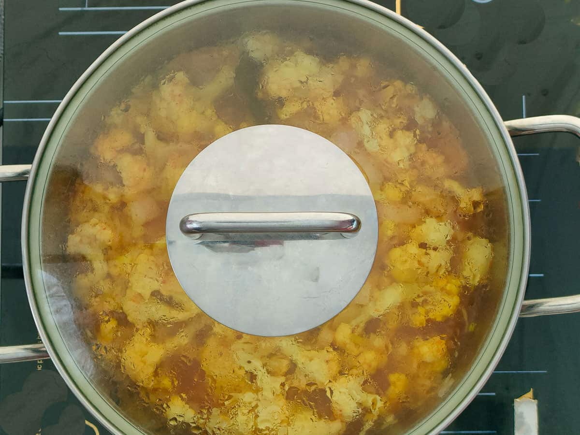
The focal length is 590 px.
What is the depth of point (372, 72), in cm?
30.5
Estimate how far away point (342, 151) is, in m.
0.298
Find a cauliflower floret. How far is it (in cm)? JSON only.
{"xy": [189, 105], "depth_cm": 30.3}
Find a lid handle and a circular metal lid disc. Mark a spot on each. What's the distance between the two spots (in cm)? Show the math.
Lid handle: pixel (269, 222), depth ~ 27.5 cm
Circular metal lid disc: pixel (262, 257), depth ~ 29.0 cm
Offset across the image ~ 1.8 cm
Depth offset = 29.0 - 27.5 = 1.5 cm
Straight-line distance = sqrt(offset across the image**2 + depth offset**2) = sqrt(1.8**2 + 1.5**2) = 2.3 cm
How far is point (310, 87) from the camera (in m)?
0.304
